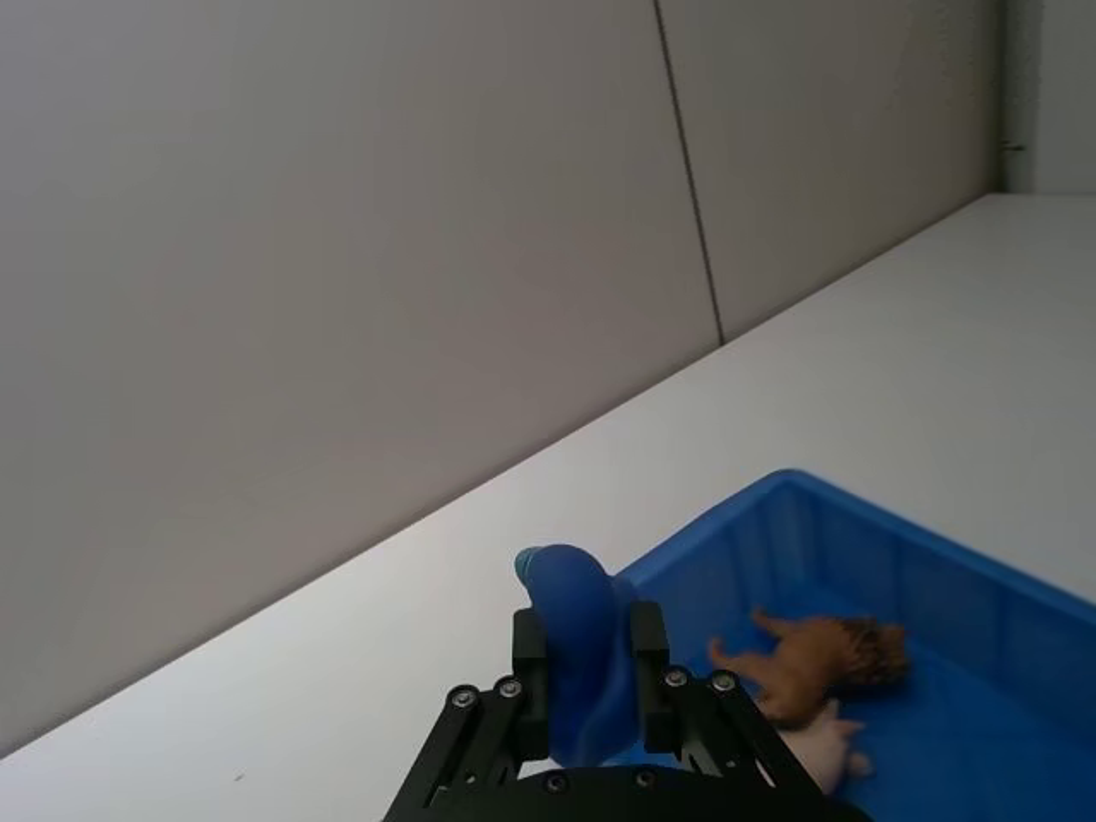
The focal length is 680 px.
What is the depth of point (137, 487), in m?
0.433
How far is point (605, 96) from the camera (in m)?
0.526
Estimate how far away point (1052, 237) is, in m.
0.649
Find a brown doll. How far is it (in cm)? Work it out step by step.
Location: (824, 655)
Opposite edges: (713, 662), (899, 679)
Size in pixels = √((899 - 713)² + (679 - 662)²) = 187 px
Real size ≈ 8.2 cm
Depth = focal length · real size / size in pixels = 680 · 8.2 / 187 = 29.8 cm
